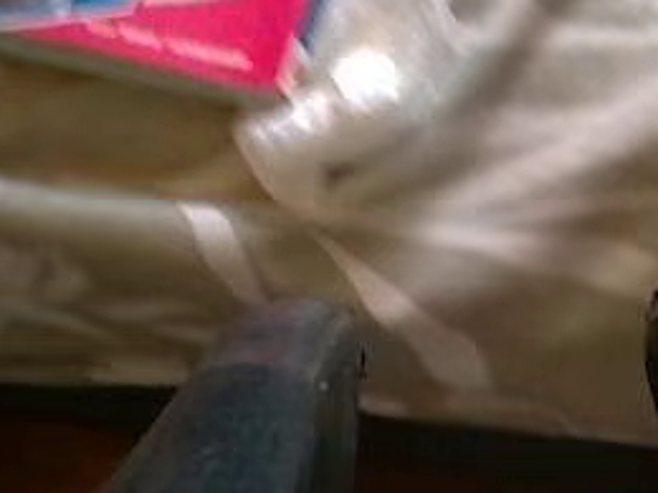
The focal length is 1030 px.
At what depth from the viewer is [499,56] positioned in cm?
28.3

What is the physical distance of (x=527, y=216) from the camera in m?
0.279

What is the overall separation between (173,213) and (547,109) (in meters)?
0.109

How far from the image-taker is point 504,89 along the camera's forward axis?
0.931 ft

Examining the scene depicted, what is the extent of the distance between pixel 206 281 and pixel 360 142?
0.212ft

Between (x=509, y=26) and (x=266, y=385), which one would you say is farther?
(x=509, y=26)

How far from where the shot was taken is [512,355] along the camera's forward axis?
11.71 inches

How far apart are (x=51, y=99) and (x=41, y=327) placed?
11.3cm

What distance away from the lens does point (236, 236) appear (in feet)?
0.952

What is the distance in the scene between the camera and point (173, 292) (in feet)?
1.023

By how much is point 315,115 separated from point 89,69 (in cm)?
6.5

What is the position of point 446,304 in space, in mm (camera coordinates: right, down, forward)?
(33, 16, 285)

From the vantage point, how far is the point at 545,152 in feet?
0.918

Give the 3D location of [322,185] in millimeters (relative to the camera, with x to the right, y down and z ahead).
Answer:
(-1, -16, 278)

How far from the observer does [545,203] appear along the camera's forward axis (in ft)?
0.915

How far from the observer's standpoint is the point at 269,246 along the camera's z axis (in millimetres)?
288

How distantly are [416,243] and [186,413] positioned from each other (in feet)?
0.698

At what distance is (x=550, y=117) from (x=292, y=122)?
71 mm

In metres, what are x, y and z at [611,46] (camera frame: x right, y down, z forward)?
(0.079, -0.057, 0.281)
